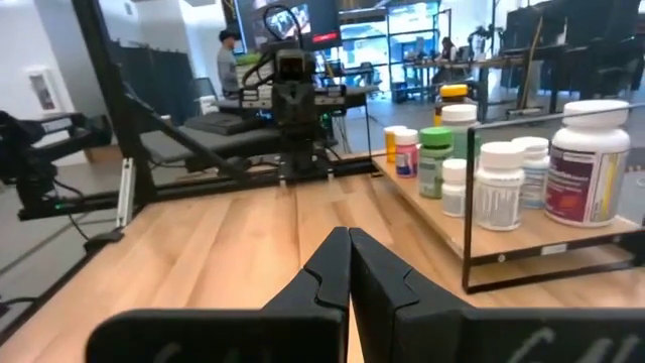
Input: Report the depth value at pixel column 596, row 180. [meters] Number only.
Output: 0.33
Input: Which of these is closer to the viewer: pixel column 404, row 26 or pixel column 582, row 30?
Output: pixel column 582, row 30
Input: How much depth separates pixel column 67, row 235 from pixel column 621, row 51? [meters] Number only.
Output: 2.78
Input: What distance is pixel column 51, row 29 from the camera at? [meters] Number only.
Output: 4.16
